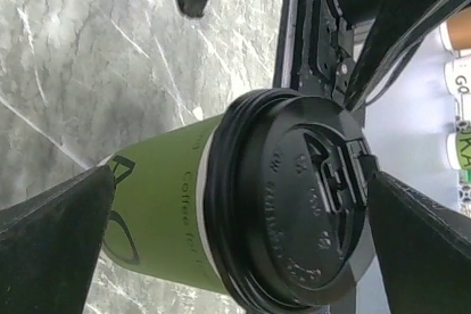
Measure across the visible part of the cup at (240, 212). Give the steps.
True size ~ 7.2 cm
Edge pixels: (235, 300), (248, 93)
Size in pixels = sqrt((248 - 235)**2 + (300 - 93)**2) = 207 px
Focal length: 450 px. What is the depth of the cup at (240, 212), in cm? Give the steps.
Depth = focal length * true size / size in pixels = 450 * 7.2 / 207 = 15.7 cm
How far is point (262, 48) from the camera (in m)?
0.359
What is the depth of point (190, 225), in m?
0.156
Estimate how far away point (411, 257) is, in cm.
10.8
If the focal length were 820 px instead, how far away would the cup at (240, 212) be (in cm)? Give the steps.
Depth = focal length * true size / size in pixels = 820 * 7.2 / 207 = 28.5 cm
